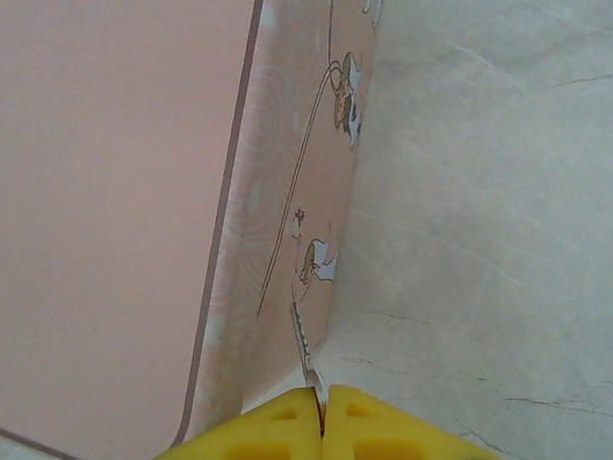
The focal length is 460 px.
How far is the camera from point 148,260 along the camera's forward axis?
74 mm

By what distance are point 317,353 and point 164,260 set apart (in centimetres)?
9.1

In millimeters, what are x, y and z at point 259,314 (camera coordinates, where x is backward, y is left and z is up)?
(-86, 9, -16)

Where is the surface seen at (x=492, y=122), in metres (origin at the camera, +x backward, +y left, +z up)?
(-0.144, -0.059, 0.034)

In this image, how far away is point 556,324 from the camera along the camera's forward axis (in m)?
0.135

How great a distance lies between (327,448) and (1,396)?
2.36 inches

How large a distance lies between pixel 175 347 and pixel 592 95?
0.137 metres

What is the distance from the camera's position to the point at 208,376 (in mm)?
72

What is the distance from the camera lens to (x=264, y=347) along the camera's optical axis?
0.091 metres

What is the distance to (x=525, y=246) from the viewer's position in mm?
139

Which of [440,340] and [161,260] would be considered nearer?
[161,260]

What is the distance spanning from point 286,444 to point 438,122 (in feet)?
0.374

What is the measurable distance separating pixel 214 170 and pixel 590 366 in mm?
126

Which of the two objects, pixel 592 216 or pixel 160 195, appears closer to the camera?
pixel 160 195

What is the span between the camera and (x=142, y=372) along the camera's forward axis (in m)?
0.074

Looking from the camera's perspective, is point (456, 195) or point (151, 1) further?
point (456, 195)

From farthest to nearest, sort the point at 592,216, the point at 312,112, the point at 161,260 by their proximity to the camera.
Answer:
the point at 592,216 > the point at 312,112 > the point at 161,260

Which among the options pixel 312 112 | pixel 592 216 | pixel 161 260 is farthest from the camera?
pixel 592 216

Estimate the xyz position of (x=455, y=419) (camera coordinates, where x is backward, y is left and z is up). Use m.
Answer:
(-0.142, -0.048, -0.060)

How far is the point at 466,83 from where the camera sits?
14.6 centimetres

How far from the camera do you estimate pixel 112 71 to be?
0.078 meters

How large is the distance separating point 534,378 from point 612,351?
0.076 ft

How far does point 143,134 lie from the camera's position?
7.6cm
